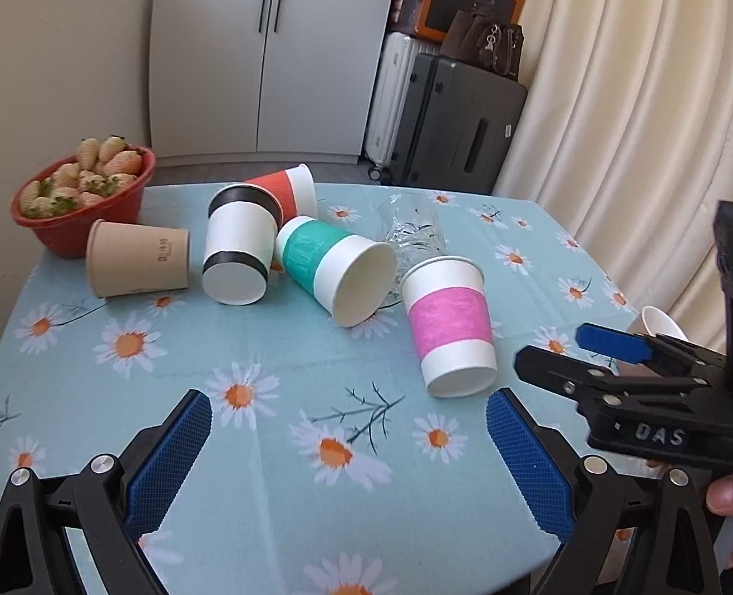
shallower of the table seen at <72, 387> and point <545, 167> - The table seen at <72, 387>
measured depth of the red cup seen at <286, 187> - 328 mm
Distance (the black-banded cup seen at <239, 246>, the teal cup seen at <336, 268>) - 80 mm
